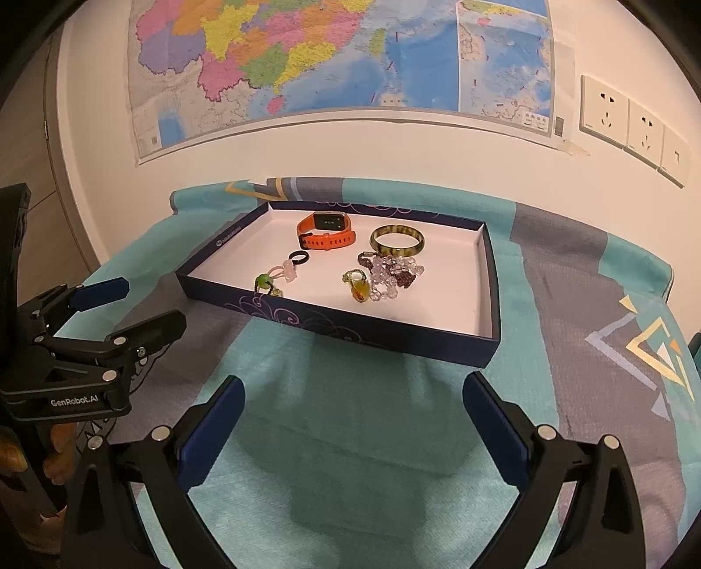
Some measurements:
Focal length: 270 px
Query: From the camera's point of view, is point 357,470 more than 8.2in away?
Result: no
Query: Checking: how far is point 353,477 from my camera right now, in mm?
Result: 125mm
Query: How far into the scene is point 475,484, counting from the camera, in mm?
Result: 113mm
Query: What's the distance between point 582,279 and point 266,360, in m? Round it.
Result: 0.36m
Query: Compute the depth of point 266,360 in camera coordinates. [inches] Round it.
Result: 7in
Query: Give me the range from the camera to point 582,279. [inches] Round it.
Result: 9in
